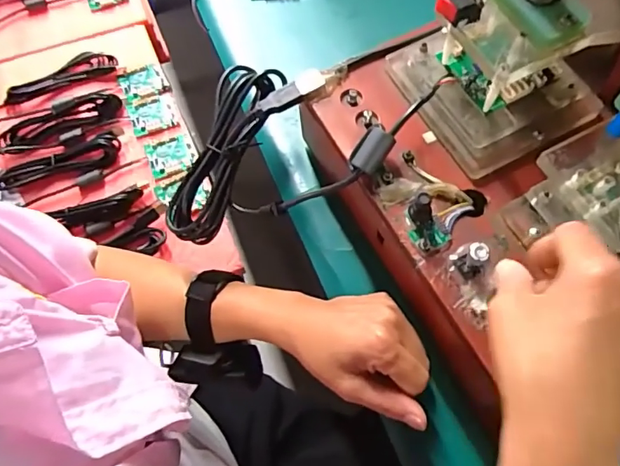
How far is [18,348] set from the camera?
20.7 cm

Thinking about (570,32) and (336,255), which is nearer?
(570,32)

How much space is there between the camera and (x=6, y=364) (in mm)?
207

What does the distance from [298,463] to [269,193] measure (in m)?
0.824

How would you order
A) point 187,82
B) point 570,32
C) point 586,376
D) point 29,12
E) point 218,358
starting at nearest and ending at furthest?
point 586,376 < point 570,32 < point 218,358 < point 29,12 < point 187,82

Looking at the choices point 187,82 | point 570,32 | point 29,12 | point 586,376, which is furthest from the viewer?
point 187,82

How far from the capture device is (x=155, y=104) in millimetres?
669

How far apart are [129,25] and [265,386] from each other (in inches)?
22.48

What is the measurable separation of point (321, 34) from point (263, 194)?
76.0cm

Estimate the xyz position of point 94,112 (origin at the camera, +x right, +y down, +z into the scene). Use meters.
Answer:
(-0.288, -0.161, 0.654)

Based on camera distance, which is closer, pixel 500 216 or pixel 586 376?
pixel 586 376

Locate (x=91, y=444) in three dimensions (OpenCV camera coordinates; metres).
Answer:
(-0.111, 0.108, 0.252)

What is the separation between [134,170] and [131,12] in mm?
301

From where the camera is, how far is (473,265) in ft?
0.946

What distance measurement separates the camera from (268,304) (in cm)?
36.0

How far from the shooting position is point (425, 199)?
0.283 metres

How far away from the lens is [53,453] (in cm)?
23.0

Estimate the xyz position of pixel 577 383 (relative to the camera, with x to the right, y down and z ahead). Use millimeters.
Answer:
(102, 57, 187)

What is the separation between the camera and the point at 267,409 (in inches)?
22.41

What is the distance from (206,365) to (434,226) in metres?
0.204

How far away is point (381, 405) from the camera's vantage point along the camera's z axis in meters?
0.304

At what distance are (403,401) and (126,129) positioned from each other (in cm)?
52.0

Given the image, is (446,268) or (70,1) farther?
(70,1)
